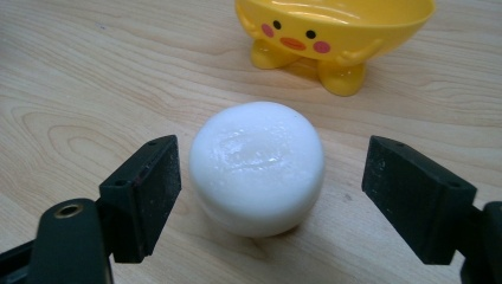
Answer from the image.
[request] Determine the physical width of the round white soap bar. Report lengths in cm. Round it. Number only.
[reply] 6
